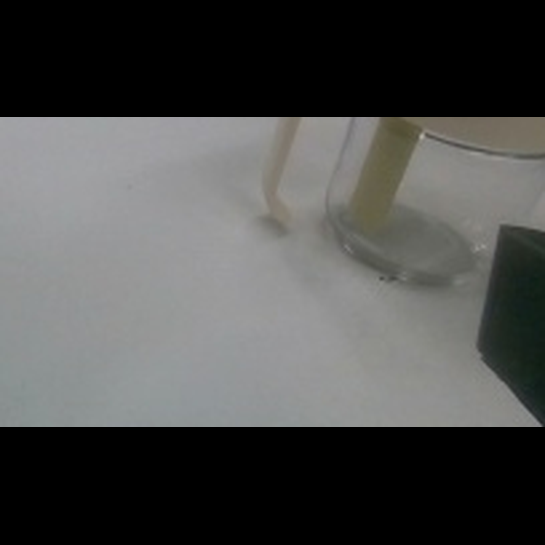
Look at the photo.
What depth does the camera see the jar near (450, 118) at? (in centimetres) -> ~22.6 cm.
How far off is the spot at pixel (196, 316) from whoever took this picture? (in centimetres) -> ~22.5 cm.
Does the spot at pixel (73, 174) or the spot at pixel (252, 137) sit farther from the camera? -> The spot at pixel (252, 137).
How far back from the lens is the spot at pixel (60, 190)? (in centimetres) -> ~27.0 cm.
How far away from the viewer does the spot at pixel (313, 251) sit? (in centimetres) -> ~28.2 cm.
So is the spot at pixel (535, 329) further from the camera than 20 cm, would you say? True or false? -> False.
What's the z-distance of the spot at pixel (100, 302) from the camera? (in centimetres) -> ~21.7 cm.
